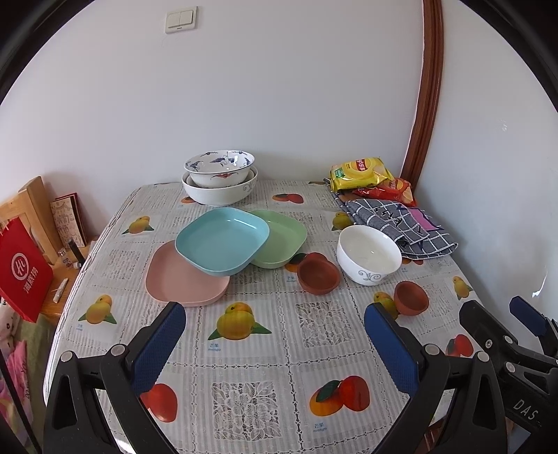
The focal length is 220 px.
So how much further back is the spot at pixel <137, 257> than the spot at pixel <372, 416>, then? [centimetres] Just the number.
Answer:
17.8
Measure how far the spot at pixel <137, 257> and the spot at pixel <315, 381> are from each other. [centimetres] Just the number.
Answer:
38.5
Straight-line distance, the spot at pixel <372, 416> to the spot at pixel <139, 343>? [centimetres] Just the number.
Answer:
28.6
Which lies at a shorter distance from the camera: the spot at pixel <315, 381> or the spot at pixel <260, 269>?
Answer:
spot at pixel <315, 381>
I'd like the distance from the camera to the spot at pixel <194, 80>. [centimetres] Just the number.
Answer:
44.3
